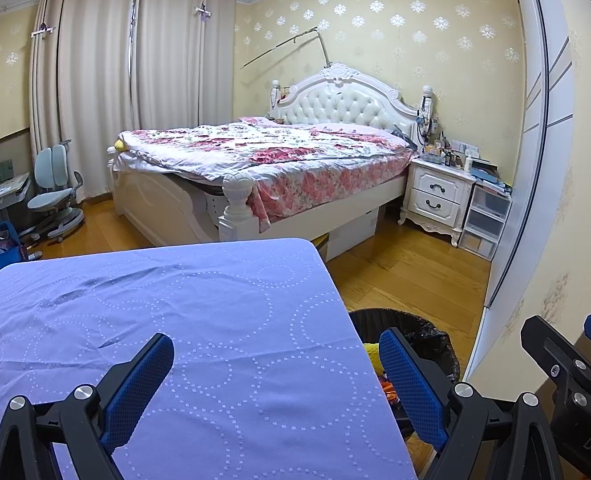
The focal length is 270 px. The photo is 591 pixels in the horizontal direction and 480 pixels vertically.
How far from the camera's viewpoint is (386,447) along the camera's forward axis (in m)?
0.181

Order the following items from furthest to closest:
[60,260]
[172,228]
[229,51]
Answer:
[229,51], [172,228], [60,260]

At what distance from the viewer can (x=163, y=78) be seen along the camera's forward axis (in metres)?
2.378

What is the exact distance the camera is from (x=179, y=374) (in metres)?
0.243

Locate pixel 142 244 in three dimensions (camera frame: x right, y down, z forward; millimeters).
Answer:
(-1022, 16, 1634)

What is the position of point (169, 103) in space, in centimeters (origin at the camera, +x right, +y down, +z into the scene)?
(-136.5, -156.7, 255.8)

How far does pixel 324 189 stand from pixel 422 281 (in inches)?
31.17

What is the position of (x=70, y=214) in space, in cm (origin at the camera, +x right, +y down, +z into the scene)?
(-200.0, -27.5, 183.3)

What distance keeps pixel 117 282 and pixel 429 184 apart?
6.656ft

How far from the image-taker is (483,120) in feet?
5.628

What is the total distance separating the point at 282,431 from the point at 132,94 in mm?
3120

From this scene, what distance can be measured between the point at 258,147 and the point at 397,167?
1.006 metres

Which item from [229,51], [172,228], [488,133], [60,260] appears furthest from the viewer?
[229,51]

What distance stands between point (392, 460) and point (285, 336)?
0.185 metres

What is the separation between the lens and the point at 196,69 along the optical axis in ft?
8.596

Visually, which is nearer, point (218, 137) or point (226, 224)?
point (226, 224)

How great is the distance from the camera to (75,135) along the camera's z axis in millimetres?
1890

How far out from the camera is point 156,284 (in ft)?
1.234

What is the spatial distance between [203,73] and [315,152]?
2470mm

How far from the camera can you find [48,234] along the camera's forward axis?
1.528 meters

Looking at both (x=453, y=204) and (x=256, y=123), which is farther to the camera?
(x=256, y=123)

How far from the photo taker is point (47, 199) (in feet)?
4.952

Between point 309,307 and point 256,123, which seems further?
point 256,123
